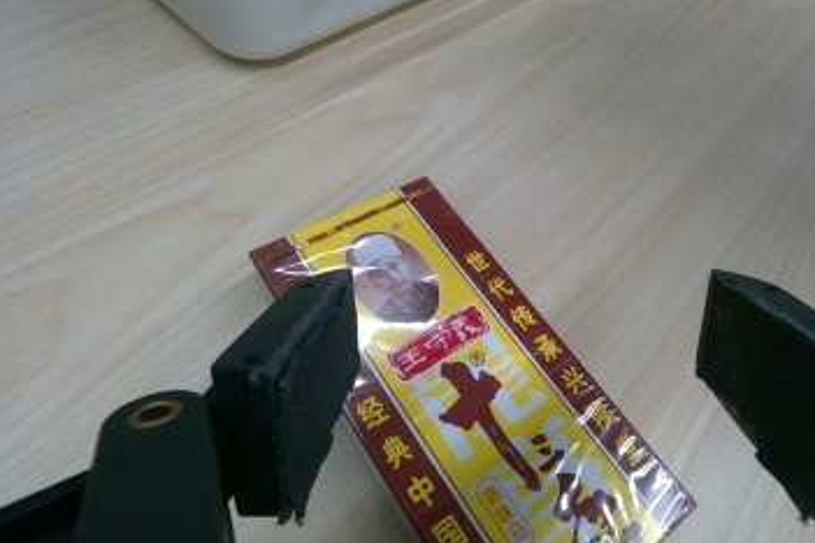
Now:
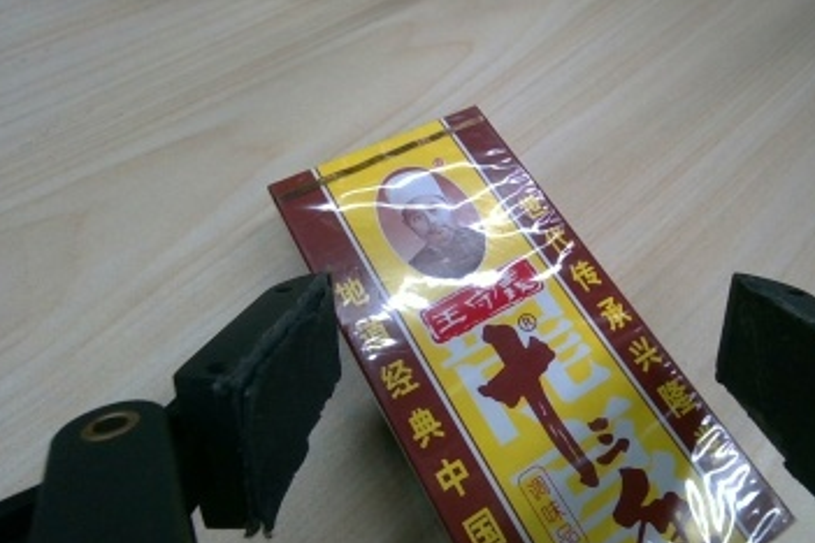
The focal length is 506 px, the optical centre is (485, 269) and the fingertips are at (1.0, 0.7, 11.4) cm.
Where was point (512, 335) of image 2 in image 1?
[465, 370]
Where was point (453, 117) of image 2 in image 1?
[407, 186]
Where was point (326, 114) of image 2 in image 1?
[291, 183]
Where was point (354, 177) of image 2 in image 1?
[324, 242]
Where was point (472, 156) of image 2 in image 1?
[424, 220]
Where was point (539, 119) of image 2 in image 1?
[480, 182]
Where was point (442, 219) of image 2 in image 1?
[402, 275]
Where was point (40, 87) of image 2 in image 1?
[19, 163]
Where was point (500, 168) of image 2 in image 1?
[448, 229]
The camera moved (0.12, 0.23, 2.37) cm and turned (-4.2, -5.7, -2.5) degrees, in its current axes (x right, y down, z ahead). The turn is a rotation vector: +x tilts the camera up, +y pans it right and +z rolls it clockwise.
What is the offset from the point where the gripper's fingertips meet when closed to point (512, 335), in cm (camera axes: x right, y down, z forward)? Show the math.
Match in image 1: (465, 370)
Lens distortion: small
Without the rotation = (465, 370) rotated by (4.2, 5.7, 2.5) degrees = (512, 332)
Parallax in y = 332 - 335 = -3 px, too small to triangulate
Estimated depth ≈ 10.8 cm
Right of the camera = (x - centre x) * depth / focal length = (512 - 485) * 10.8 / 506 = 0.6 cm
Down from the camera = (y - centre y) * depth / focal length = (335 - 269) * 10.8 / 506 = 1.4 cm
Offset = (right, down, depth) - fingertips = (0.6, 1.4, 10.8) - (1.0, 0.7, 11.4) = (-0.4, 0.7, -0.6) cm
Between the fingers? yes
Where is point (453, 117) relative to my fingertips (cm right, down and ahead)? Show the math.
Match in image 1: (407, 186)
Lens distortion: small
Without the rotation = (407, 186) rotated by (4.2, 5.7, 2.5) degrees = (462, 146)
Parallax in y = 146 - 117 = 29 px
Pixels from centre = 146 - 269 = -123 px
Depth = (focal length * move down - pixels from centre * move ahead) / parallax = (506 * 0.23 - (-123) * 2.37) / 29 = (116.38 - (-291.51)) / 29 = 407.89 / 29 = 14.1 cm
Right of the camera = (x - centre x) * depth / focal length = (453 - 485) * 14.1 / 506 = -0.9 cm
Down from the camera = (y - centre y) * depth / focal length = (117 - 269) * 14.1 / 506 = -4.2 cm
Offset = (right, down, depth) - fingertips = (-0.9, -4.2, 14.1) - (1.0, 0.7, 11.4) = (-1.9, -4.9, 2.7) cm
Between the fingers? no
